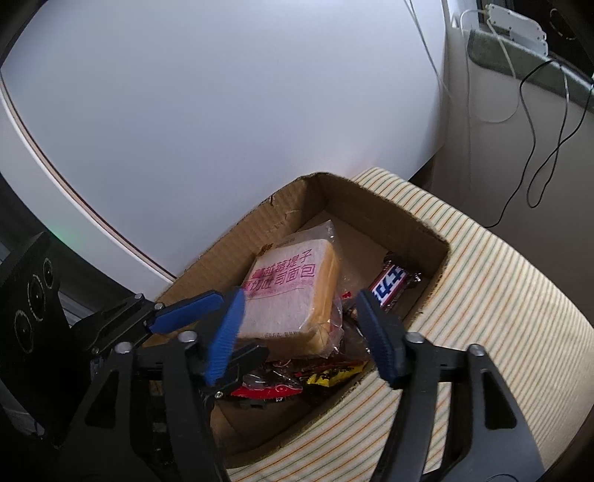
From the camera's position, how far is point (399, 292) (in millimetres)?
177

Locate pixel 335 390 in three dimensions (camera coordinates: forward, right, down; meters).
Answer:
(0.150, 0.030, 0.124)

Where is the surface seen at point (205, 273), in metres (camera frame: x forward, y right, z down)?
(0.209, -0.090, 0.037)

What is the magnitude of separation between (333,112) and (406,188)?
5.06 inches

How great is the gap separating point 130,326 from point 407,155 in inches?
18.32

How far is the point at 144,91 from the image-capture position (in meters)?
0.112

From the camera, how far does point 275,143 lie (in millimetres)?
213

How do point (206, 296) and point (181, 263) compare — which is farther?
point (181, 263)

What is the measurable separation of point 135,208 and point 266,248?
5.17 inches

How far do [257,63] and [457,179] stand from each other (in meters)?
0.562

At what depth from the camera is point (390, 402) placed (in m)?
0.139

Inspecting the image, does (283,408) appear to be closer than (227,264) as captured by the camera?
Yes

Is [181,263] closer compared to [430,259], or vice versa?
[430,259]

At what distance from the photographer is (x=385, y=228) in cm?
20.8

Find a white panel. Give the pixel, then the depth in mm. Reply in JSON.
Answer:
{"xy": [222, 111], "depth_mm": 162}

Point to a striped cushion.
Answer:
[501, 297]

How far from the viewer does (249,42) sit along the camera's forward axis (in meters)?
0.135

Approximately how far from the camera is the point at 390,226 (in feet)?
0.651

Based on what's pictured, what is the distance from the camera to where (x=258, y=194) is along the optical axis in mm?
234
